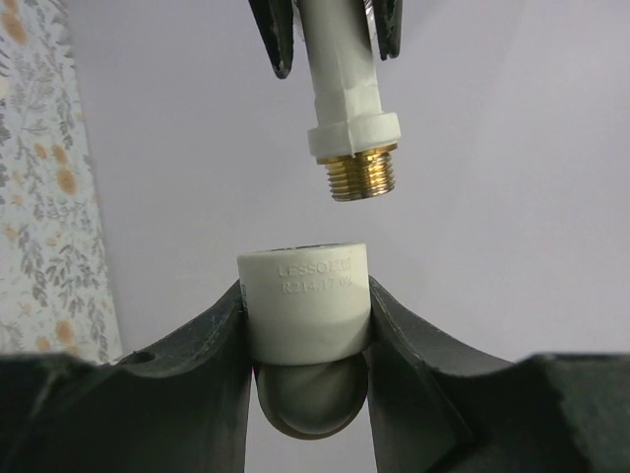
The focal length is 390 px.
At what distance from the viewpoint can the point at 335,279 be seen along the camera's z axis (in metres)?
0.103

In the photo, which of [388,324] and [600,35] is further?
[600,35]

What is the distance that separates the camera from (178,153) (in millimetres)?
635

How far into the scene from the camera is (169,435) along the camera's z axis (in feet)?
0.199

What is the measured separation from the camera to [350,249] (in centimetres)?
10.6

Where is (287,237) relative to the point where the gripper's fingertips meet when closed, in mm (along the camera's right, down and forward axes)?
(-39, -17, 469)

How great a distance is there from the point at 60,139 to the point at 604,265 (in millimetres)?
853

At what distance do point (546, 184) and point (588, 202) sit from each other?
69 mm

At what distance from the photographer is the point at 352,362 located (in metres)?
0.108

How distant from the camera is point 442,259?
605mm

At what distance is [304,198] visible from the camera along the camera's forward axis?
62.0 centimetres

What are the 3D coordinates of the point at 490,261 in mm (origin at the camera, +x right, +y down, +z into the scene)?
(277, 37, 600)

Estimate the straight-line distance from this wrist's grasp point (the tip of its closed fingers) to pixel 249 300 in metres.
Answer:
0.044

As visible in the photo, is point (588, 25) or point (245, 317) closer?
point (245, 317)

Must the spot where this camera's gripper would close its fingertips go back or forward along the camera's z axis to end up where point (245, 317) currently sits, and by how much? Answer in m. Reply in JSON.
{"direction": "back", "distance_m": 0.036}

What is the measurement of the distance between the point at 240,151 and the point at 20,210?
1.015 ft

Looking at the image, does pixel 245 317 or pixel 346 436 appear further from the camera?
pixel 346 436

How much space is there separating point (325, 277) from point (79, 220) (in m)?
0.595

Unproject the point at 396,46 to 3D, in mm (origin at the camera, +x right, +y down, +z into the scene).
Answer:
(22, -50, 101)

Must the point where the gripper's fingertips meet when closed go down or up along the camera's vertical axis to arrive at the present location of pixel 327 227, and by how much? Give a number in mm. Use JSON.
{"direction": "up", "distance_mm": 35}

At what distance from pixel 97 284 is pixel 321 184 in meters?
0.379

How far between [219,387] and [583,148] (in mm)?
704

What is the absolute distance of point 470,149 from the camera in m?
0.611

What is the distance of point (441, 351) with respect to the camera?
78mm

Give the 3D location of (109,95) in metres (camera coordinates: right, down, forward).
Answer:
(-0.345, -0.242, 0.648)
